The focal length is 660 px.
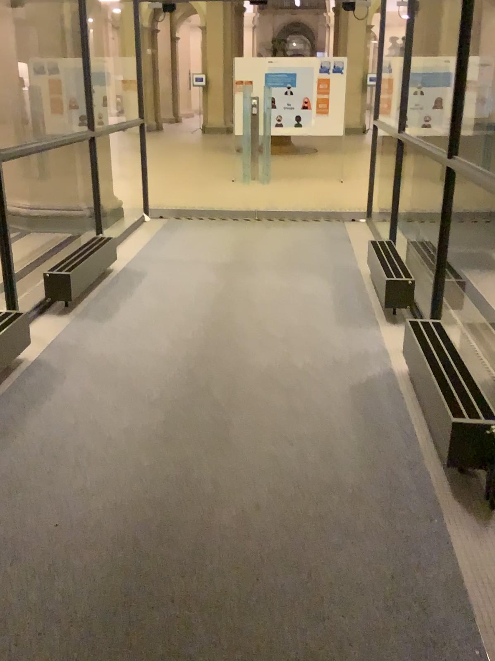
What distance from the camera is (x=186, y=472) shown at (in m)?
2.83

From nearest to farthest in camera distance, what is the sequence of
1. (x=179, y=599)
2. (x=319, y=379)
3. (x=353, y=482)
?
(x=179, y=599) < (x=353, y=482) < (x=319, y=379)

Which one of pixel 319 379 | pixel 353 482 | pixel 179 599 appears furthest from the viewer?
pixel 319 379

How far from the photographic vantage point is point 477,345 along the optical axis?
11.6ft

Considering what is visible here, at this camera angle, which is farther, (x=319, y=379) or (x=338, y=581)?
(x=319, y=379)

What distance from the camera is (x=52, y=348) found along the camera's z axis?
4.05 m

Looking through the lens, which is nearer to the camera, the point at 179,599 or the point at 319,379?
the point at 179,599

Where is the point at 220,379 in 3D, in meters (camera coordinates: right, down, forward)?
(-0.15, 0.27, 3.69)

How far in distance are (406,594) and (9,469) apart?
168 centimetres

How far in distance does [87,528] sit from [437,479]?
1.43m

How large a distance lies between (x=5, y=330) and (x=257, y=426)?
1.49 m

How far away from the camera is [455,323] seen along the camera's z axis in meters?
3.76

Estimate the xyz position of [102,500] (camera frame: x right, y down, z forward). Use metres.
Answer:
(-0.57, 0.67, 2.63)

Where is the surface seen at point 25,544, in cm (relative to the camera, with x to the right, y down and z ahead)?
(-80, 76, 239)

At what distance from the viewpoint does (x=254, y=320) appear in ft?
14.9

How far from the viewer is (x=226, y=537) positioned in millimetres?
2431

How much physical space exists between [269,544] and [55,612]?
0.75 meters

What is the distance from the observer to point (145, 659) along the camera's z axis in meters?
1.94

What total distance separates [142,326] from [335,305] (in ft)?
4.65

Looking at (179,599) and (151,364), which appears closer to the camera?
(179,599)

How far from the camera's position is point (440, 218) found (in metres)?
3.82

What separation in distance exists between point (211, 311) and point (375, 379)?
4.75ft

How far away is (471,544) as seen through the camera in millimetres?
2419
